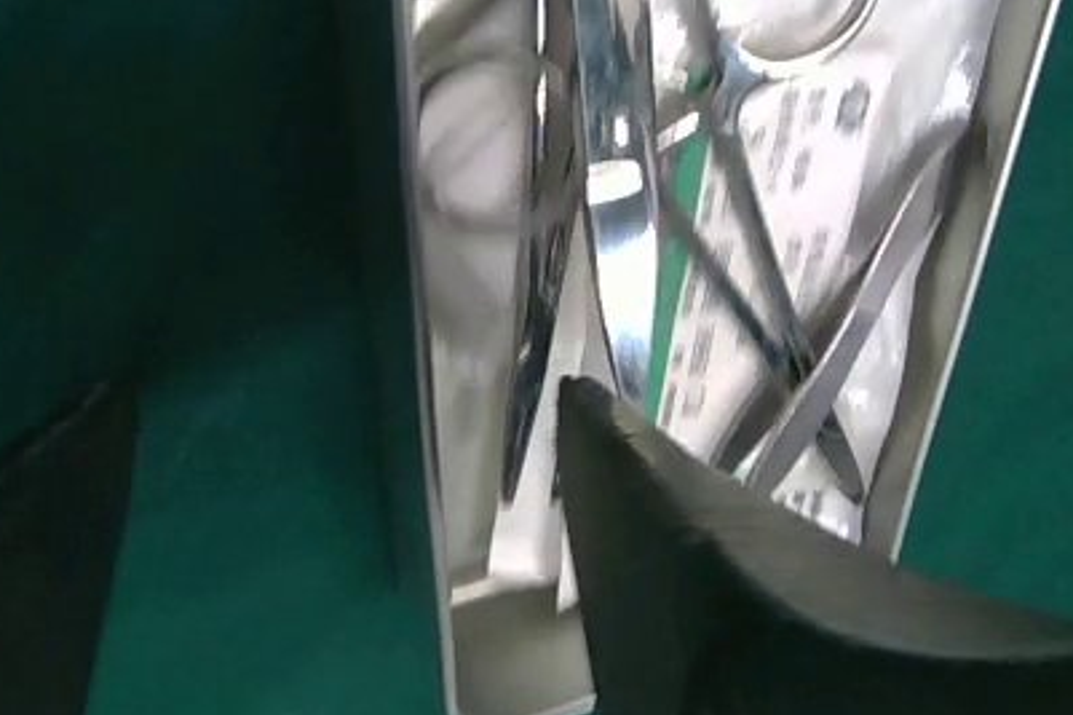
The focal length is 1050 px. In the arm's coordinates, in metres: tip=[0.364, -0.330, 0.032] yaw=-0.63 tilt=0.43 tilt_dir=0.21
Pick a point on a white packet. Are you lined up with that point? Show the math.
White packet: pixel (897, 78)
Going straight down, the gripper lands at: (329, 348)
Error right in the image ≈ 0.079 m
Error up in the image ≈ 0.040 m
Image right, in the arm's axes = (cos(yaw), sin(yaw)) = (cos(-0.63), sin(-0.63)) = (0.808, -0.589)
Image up, in the arm's axes = (-sin(yaw), cos(yaw)) = (0.589, 0.808)
Move = error right × image right + error up × image up = 0.079 × (0.808, -0.589) + 0.040 × (0.589, 0.808) = (0.087, -0.014) m
New position = tip + move = (0.364, -0.330) + (0.087, -0.014) = (0.451, -0.344) m
Length of the move = √(0.087² + (-0.014)²) = 0.088 m
Lined up (within 0.02 m)? 0.088 ≥ 0.02, so no
